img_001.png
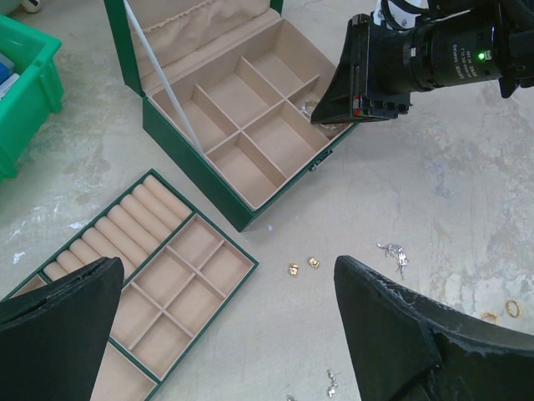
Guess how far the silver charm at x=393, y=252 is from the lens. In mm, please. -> 465
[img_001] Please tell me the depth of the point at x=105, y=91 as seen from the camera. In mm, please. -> 421
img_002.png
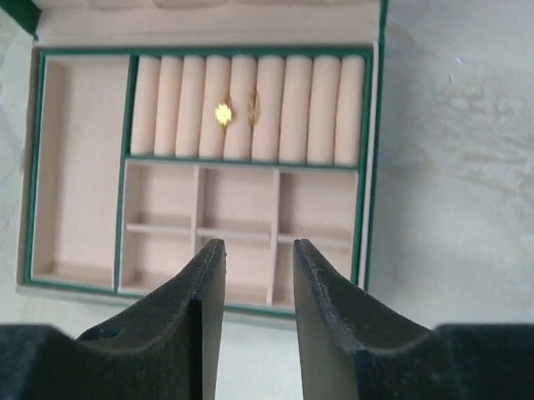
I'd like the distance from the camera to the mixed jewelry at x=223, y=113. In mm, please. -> 263
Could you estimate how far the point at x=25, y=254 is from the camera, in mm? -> 292
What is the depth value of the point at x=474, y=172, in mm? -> 293
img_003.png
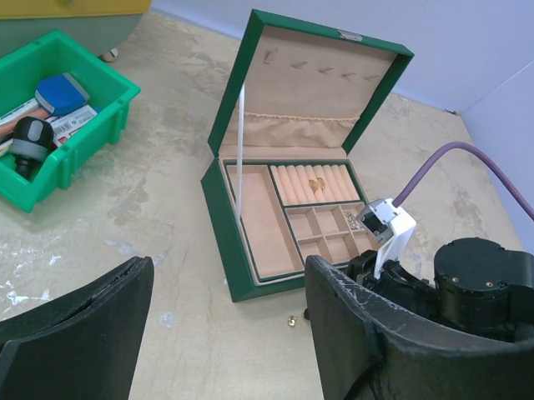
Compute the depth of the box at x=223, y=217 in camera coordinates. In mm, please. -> 436
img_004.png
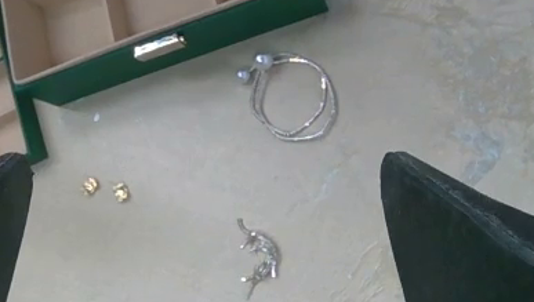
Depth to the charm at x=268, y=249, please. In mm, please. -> 424
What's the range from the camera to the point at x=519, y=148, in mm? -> 397
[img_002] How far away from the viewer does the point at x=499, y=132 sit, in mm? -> 290
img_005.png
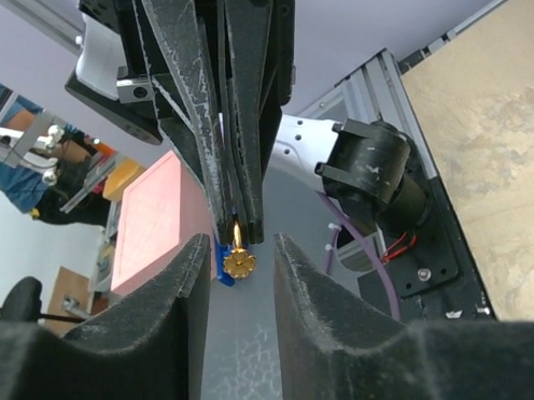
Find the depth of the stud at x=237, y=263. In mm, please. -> 147
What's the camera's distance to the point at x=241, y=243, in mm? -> 147
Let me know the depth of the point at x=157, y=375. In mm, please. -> 60
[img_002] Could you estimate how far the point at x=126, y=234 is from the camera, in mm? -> 280
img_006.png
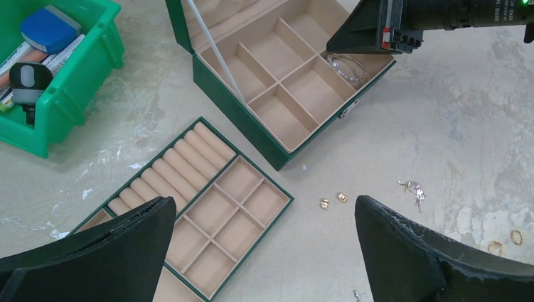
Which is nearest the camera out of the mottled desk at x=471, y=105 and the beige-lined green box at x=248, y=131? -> beige-lined green box
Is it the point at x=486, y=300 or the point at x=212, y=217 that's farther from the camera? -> point at x=212, y=217
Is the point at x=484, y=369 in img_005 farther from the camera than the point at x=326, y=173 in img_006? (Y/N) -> N
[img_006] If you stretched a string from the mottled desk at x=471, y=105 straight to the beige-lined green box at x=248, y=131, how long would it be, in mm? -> 402
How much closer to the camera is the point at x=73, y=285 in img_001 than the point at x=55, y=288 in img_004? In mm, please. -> 354
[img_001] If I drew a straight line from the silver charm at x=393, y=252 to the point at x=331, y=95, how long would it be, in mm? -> 211
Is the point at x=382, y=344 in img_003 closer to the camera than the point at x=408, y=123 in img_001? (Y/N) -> Y
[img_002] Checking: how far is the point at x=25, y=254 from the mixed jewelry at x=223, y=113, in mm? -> 162
